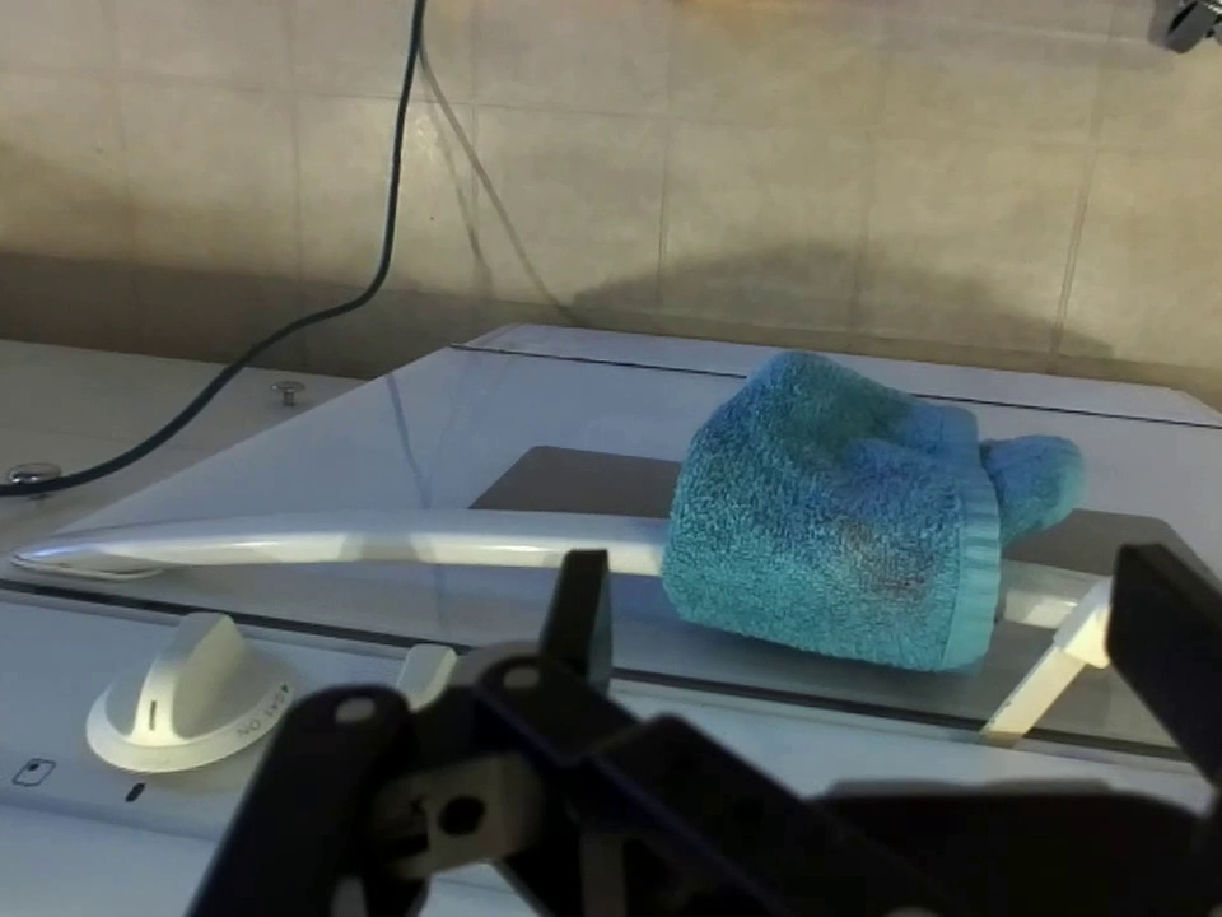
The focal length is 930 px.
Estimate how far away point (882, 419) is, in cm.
41.4
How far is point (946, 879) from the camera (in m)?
0.08
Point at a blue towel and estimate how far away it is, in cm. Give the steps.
Location: (849, 507)
Edge pixels: (682, 464), (998, 572)
Span in the image = √((998 − 682)² + (572 − 464)²) = 334 px
Physical span ≈ 11.8 cm
Distance from the camera = focal length × physical span / span in the image = 930 × 11.8 / 334 = 32.9 cm
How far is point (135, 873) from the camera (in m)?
0.25
